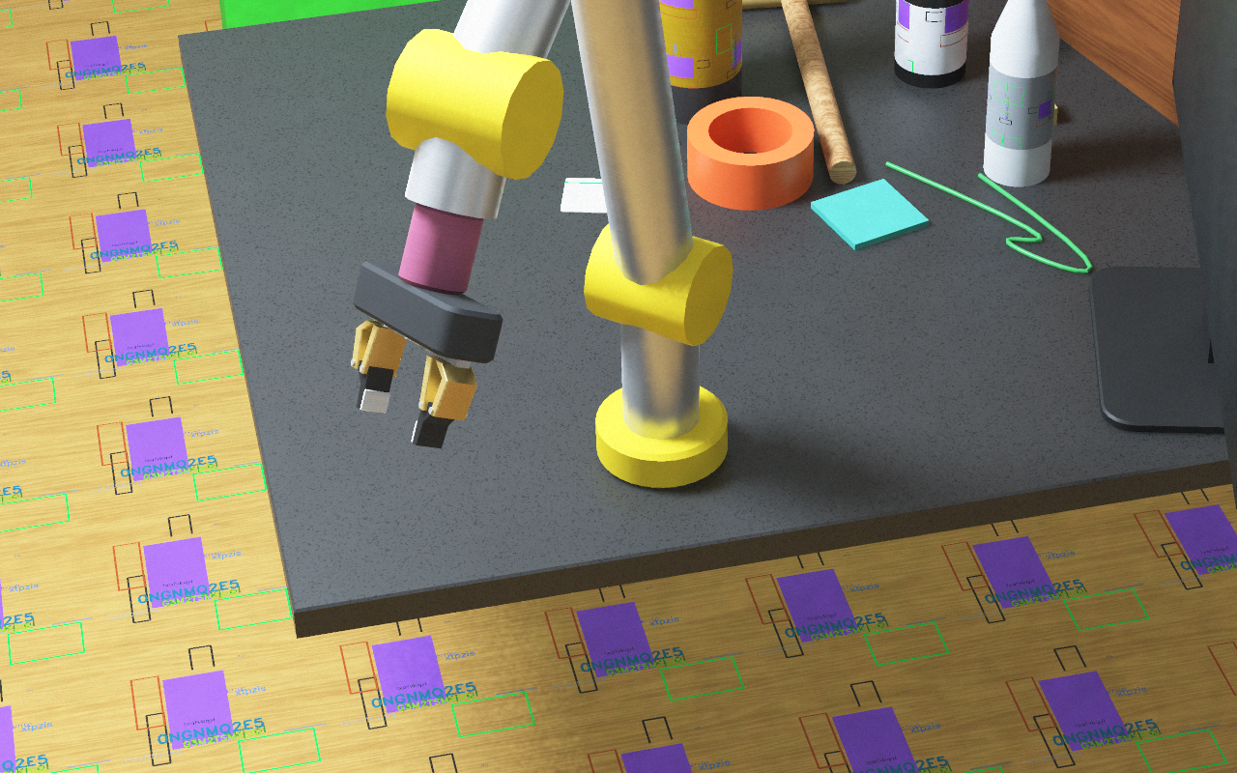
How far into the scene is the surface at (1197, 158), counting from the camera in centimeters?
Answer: 247 cm
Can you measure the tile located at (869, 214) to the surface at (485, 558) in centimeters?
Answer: 55 cm
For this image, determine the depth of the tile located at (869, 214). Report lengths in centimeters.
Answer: 264 cm
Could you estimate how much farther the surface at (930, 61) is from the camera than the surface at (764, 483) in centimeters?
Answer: 44 cm
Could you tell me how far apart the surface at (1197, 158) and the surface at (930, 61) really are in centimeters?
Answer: 40 cm
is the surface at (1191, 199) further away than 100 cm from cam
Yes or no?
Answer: Yes
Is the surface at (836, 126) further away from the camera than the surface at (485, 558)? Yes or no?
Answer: Yes
